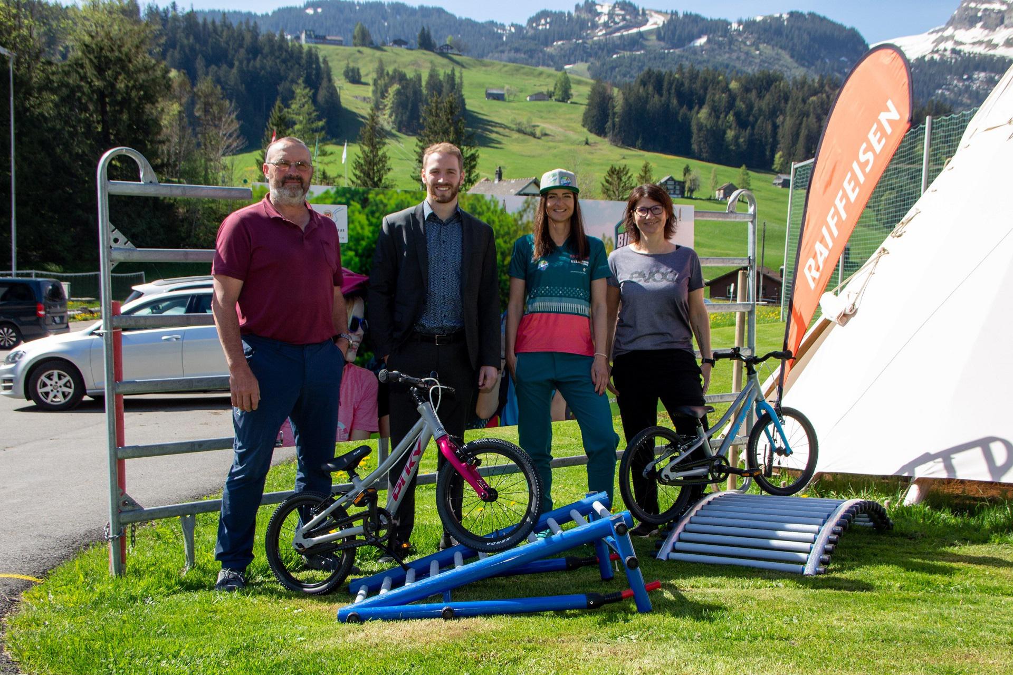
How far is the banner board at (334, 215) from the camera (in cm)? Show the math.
Edge pixels: (340, 204), (340, 243)
True span ≈ 23.4 cm
Span in the image = 243 − 204 = 39 px
Focal length ≈ 820 px
Distance = focal length × true span / span in the image = 820 × 23.4 / 39 = 492.0 cm
